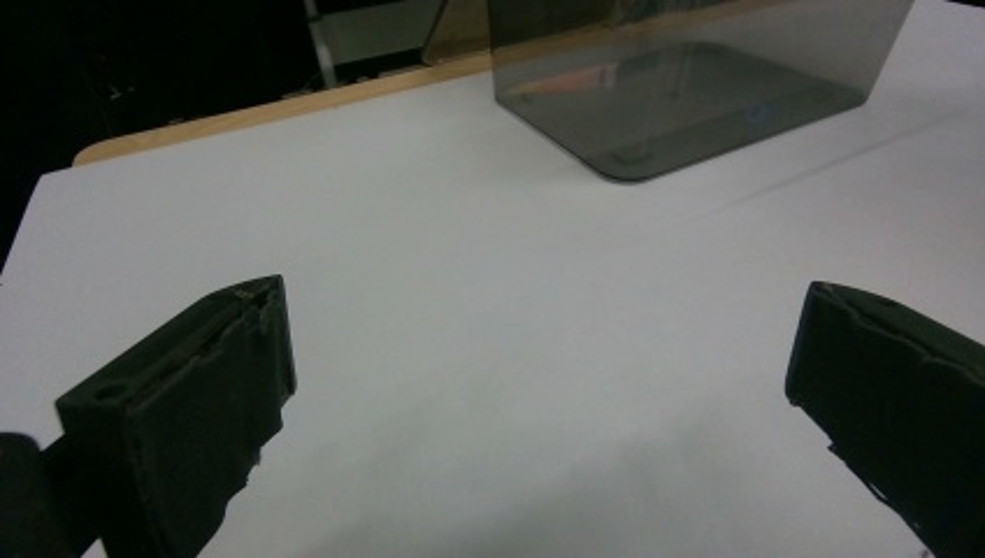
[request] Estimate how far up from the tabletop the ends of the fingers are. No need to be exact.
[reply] Roughly 7 centimeters.
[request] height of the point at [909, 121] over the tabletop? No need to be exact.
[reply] Roughly 0 centimeters.
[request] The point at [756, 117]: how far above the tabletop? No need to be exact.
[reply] Roughly 2 centimeters.
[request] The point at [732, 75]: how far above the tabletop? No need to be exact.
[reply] Roughly 5 centimeters.
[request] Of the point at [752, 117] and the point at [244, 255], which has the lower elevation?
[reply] The point at [244, 255].
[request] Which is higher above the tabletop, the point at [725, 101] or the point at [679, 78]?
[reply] The point at [679, 78].
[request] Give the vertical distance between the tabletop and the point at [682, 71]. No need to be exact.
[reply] Roughly 6 centimeters.
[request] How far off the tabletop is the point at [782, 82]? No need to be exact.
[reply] Roughly 4 centimeters.
